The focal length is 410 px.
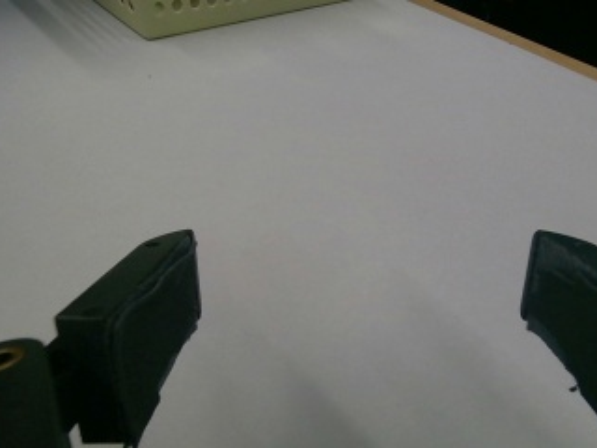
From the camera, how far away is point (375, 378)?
146 millimetres

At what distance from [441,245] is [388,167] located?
61mm

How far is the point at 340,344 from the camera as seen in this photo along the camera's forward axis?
15.4 centimetres

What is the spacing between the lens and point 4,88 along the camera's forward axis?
255 millimetres

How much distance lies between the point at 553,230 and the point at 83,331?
0.220 metres

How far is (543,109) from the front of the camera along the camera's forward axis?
29.8 cm

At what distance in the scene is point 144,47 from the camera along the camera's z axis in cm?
30.9

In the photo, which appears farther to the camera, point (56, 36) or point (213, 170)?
point (56, 36)

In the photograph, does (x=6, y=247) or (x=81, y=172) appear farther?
(x=81, y=172)

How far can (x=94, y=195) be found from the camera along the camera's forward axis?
0.655ft

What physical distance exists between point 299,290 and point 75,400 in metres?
0.110

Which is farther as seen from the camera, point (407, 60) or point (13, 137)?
point (407, 60)

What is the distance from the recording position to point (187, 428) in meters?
0.131

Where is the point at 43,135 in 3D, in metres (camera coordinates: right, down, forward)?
(-0.137, -0.048, 0.228)

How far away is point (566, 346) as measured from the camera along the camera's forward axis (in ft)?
0.258

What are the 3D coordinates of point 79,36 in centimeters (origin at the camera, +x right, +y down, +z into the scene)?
(-16.3, -14.1, 31.3)

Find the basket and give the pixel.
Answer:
[202,10]

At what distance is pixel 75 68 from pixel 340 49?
0.197 m
